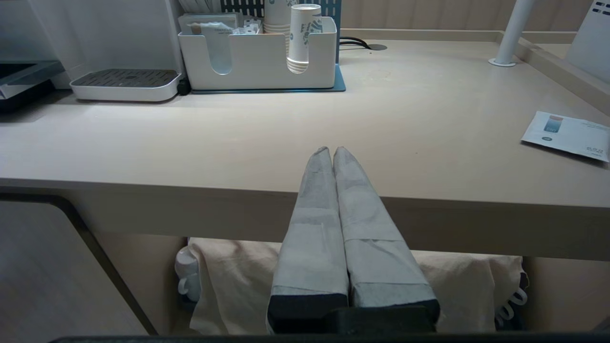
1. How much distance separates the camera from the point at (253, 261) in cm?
68.8 centimetres
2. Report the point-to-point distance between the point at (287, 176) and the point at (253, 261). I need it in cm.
36.8 centimetres
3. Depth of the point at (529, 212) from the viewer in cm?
35.2 centimetres
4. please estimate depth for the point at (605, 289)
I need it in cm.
49.8 centimetres
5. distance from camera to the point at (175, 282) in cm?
72.2 centimetres
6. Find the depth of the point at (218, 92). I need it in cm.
59.6 centimetres
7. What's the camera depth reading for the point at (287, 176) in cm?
38.7 centimetres
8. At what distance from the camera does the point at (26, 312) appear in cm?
63.0 centimetres
